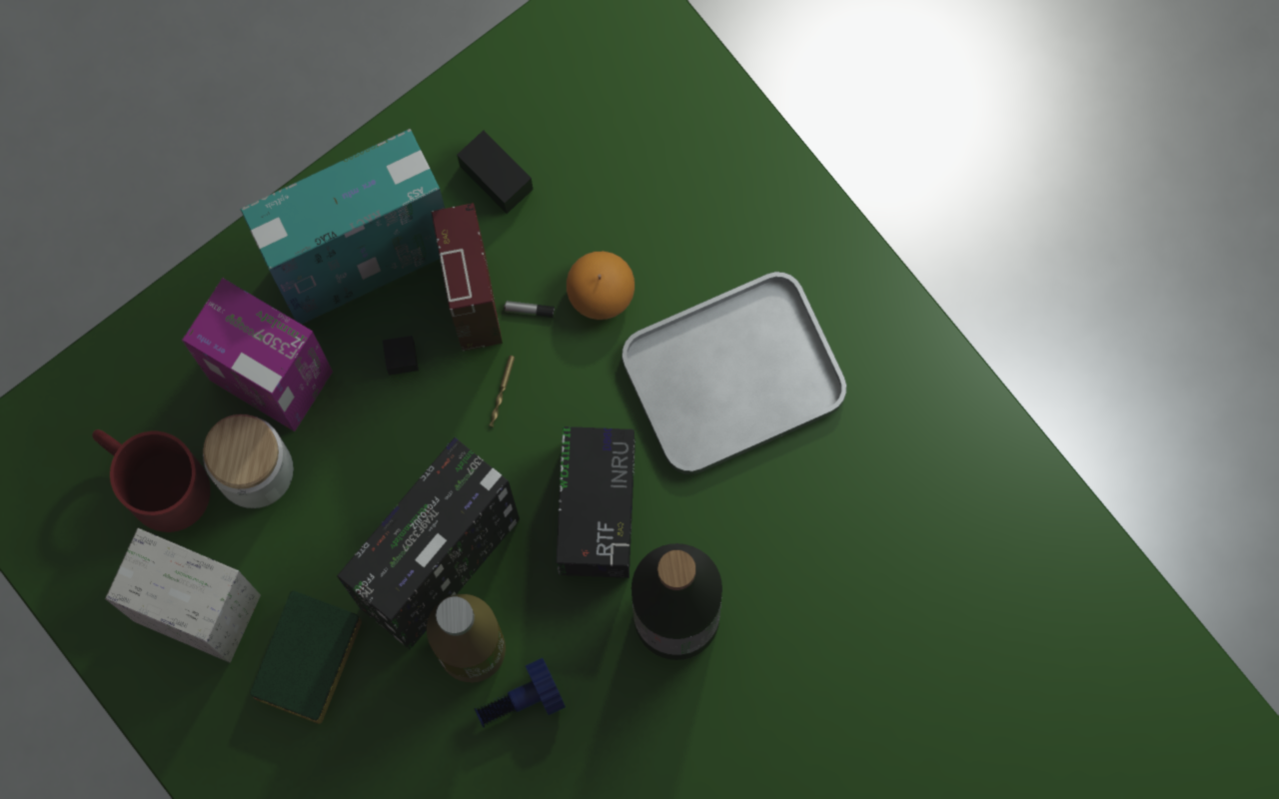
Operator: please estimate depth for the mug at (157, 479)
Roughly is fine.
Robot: roughly 2.9 metres
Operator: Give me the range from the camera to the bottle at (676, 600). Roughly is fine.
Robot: roughly 2.7 metres
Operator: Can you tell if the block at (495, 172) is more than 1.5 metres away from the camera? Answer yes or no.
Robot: yes
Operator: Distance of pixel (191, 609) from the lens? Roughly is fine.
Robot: roughly 2.8 metres
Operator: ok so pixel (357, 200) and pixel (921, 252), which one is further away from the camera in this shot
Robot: pixel (921, 252)
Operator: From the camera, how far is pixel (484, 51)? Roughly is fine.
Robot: roughly 3.0 metres
